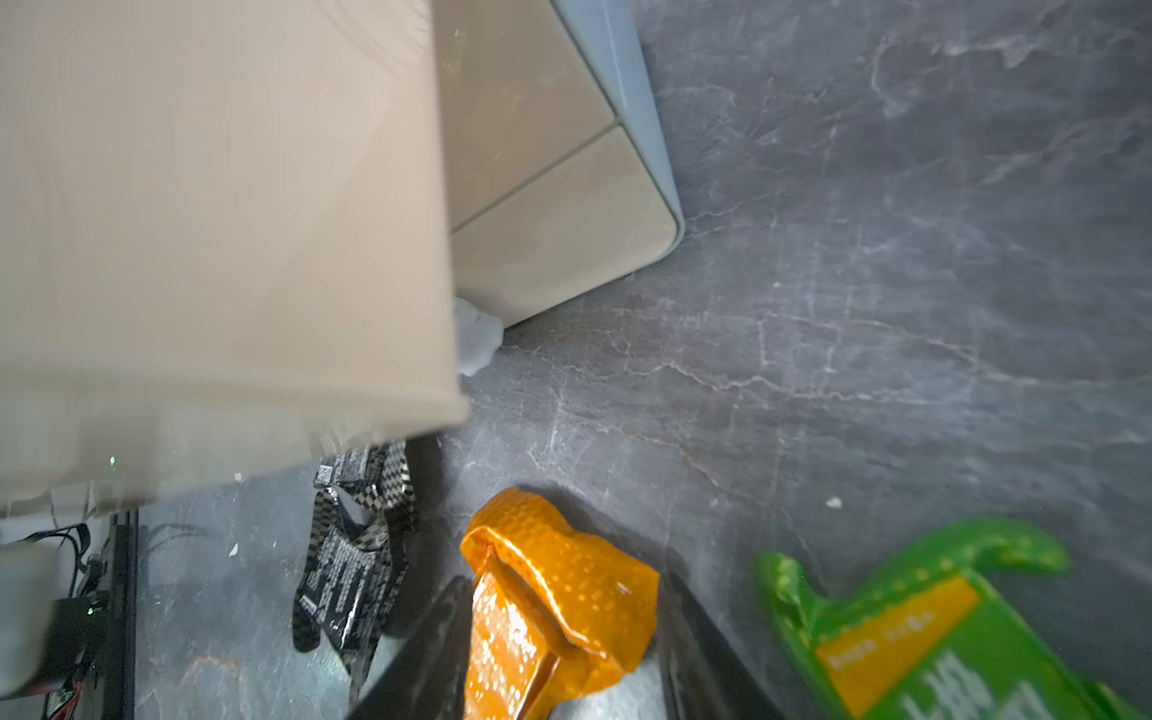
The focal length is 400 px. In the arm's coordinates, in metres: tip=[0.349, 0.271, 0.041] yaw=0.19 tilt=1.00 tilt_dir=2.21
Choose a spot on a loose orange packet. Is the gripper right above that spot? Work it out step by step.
Loose orange packet: at (554, 614)
Where the gripper would land: (604, 582)
Error right in the image ≈ -0.014 m
Error up in the image ≈ -0.008 m
Image right, in the arm's axes = (cos(yaw), sin(yaw)) = (cos(0.19), sin(0.19)) = (0.982, 0.189)
Image up, in the arm's axes = (-sin(yaw), cos(yaw)) = (-0.189, 0.982)
Move = error right × image right + error up × image up = -0.014 × (0.982, 0.189) + (-0.008) × (-0.189, 0.982) = (-0.012, -0.011) m
New position = tip + move = (0.349, 0.271) + (-0.012, -0.011) = (0.337, 0.260) m
Distance to move = √((-0.012)² + (-0.011)²) = 0.016 m
Lined up (within 0.02 m)? 0.016 < 0.02, so yes
